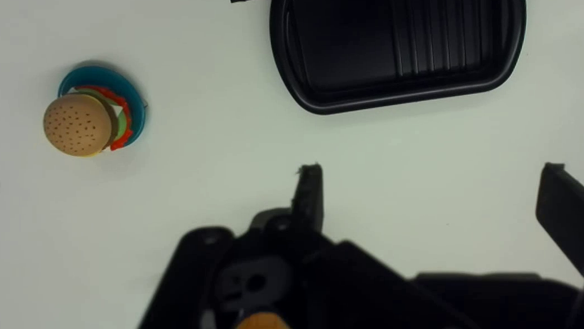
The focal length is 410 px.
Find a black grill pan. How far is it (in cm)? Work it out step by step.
Location: (399, 30)
Opposite edges: (271, 47), (525, 7)
Size in pixels = √((525 − 271)² + (47 − 7)²) = 257 px
Real size ≈ 26.1 cm
Distance from the camera = focal length × real size / size in pixels = 410 × 26.1 / 257 = 41.6 cm
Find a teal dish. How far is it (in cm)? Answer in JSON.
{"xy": [94, 75], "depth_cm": 45.2}
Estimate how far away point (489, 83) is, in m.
0.43
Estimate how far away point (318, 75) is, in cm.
45.8
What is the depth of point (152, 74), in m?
0.46
